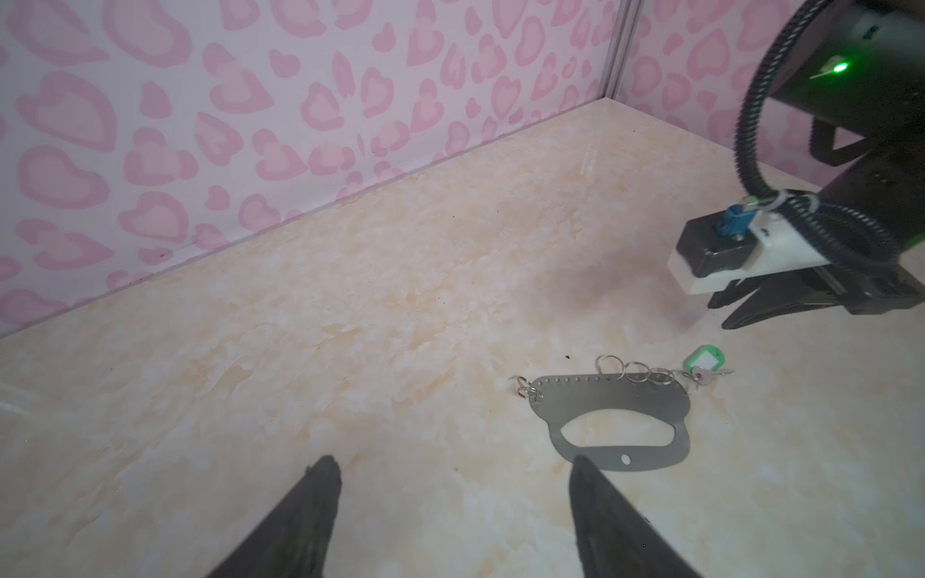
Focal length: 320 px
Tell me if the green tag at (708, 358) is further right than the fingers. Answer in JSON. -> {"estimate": true}
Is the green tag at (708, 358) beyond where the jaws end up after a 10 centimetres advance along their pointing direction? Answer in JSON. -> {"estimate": true}
